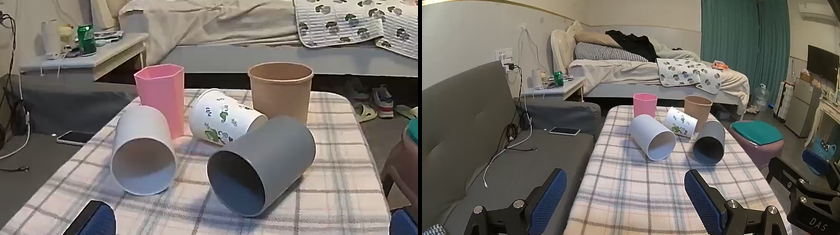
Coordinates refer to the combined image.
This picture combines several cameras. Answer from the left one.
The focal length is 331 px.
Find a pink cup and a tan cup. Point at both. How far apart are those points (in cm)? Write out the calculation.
Pink cup: pixel (160, 89), depth ≈ 41.9 cm
Tan cup: pixel (280, 88), depth ≈ 41.4 cm
Gap across the image ≈ 15.5 cm
Depth gap = 41.9 - 41.4 = 0.5 cm
Distance = √(gap across the image² + depth gap²) = √(15.5² + 0.5²) = 15.5 cm
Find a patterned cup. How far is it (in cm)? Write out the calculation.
Pixel: (224, 116)
Edges: (209, 141), (233, 99)
Size in pixels = √((233 - 209)² + (141 - 99)²) = 48 px
Physical size ≈ 6.1 cm
Depth = focal length · physical size / size in pixels = 331 · 6.1 / 48 = 42.1 cm
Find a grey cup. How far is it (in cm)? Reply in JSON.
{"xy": [261, 165], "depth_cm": 28.4}
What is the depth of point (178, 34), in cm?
153.9
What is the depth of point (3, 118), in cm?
82.1
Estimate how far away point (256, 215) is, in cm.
29.5
